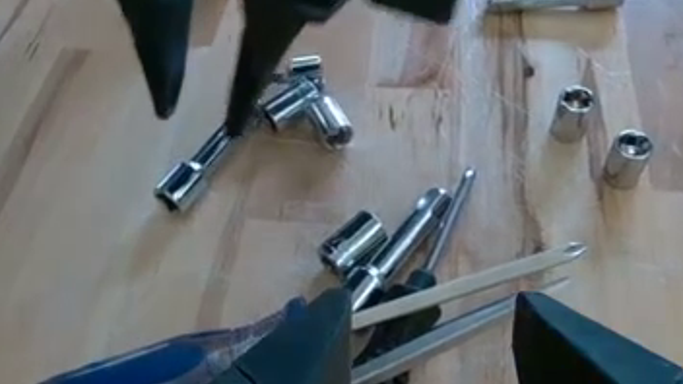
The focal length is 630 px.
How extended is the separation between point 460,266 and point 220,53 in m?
0.181

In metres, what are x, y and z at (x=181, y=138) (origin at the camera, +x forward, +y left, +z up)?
(0.313, 0.079, 0.026)

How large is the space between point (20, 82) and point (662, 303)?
337mm

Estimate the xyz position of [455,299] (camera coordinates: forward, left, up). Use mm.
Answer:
(231, -42, -40)

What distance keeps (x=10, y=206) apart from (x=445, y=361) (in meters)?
0.213

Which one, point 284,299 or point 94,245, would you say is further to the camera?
point 94,245

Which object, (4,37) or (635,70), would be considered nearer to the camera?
(635,70)

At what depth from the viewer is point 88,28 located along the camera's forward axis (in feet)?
1.217

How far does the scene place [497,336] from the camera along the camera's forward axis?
23.7 cm

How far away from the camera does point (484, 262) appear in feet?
0.841

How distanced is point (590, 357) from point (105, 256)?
0.242 metres

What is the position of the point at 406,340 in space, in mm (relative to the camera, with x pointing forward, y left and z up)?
(224, -24, -54)

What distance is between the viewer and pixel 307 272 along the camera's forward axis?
26.2 centimetres

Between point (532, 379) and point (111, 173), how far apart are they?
0.257 meters

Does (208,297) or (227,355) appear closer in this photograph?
(227,355)

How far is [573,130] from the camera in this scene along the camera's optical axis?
28.3 centimetres

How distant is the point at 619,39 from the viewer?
32.3cm

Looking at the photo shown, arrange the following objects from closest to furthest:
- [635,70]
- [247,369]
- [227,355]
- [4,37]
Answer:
[247,369], [227,355], [635,70], [4,37]

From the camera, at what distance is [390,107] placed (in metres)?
0.311

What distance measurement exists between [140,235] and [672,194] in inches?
9.19

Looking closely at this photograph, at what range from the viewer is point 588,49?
32.1 cm

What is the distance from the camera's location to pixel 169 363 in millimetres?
210

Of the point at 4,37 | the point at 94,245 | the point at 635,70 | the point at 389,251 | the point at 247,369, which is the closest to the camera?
the point at 247,369
